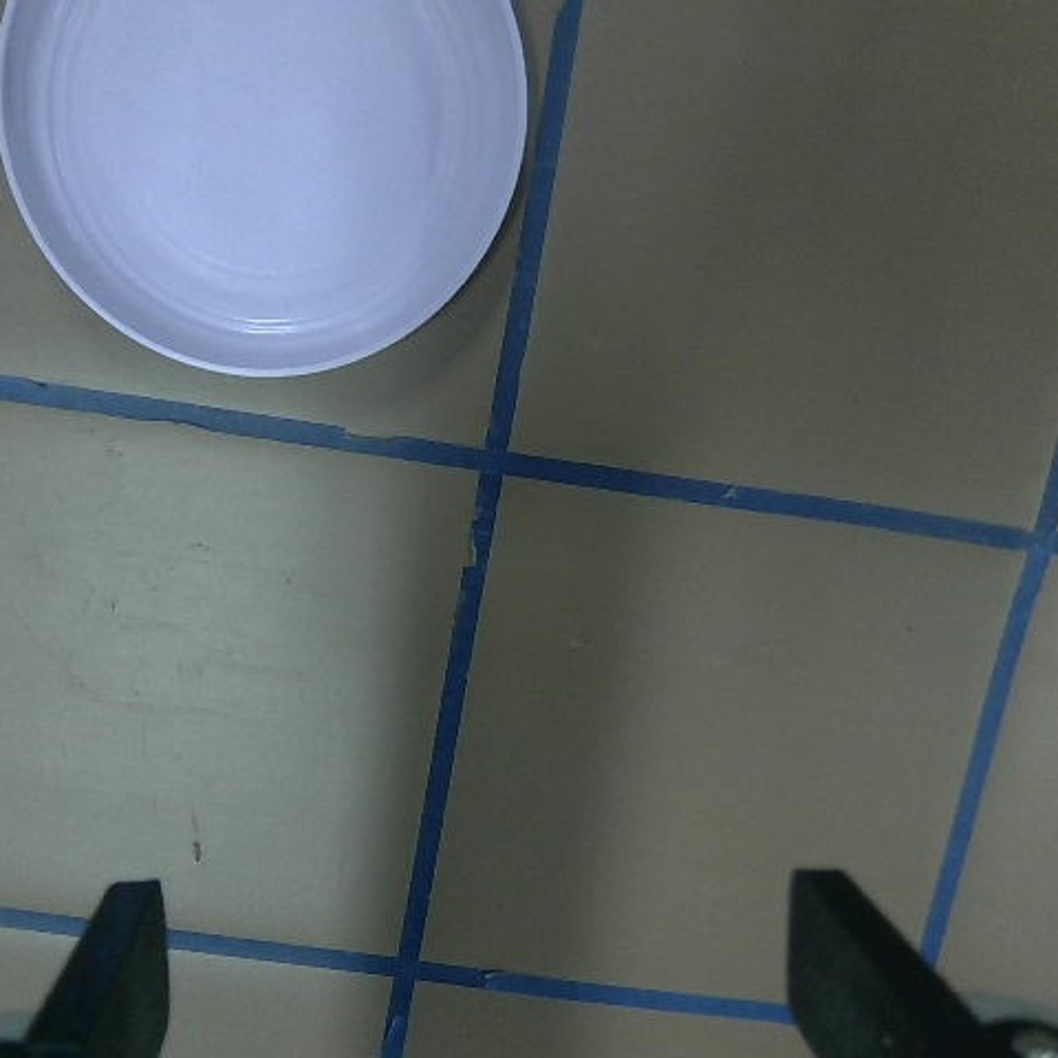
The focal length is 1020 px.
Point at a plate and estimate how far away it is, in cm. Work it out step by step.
Position in the image: (265, 181)
Edges: (12, 187), (514, 187)
Span in pixels = 514 - 12 = 502 px
Real span ≈ 19.3 cm
Distance from the camera = focal length · real span / span in pixels = 1020 · 19.3 / 502 = 39.2 cm
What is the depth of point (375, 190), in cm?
41.3
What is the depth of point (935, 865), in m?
0.475
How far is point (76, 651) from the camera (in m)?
0.451
